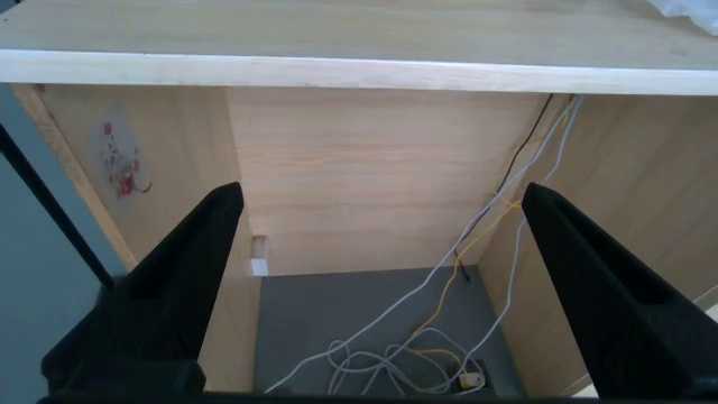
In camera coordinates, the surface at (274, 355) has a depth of 102.0 cm.
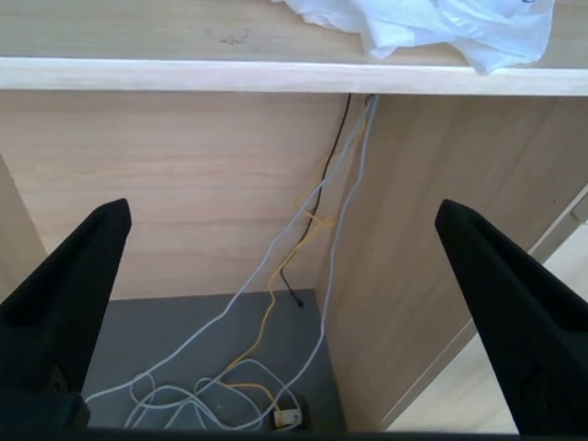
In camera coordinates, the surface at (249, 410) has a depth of 99.5 cm.
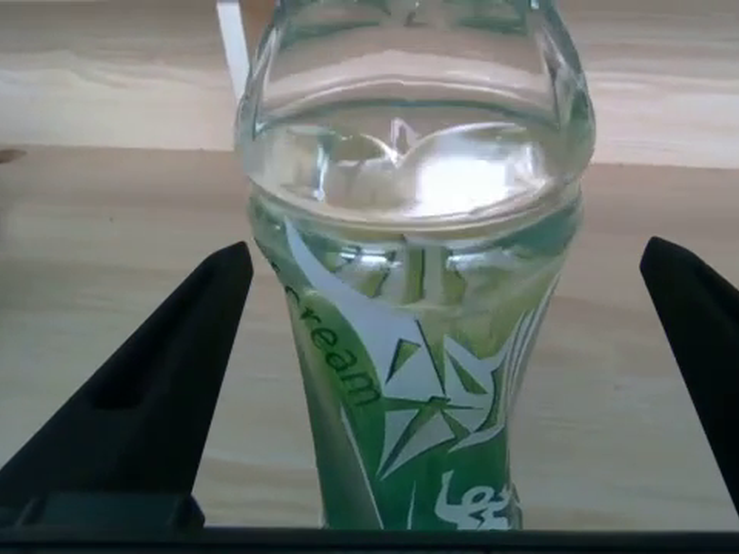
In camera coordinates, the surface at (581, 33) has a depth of 37.3 cm.
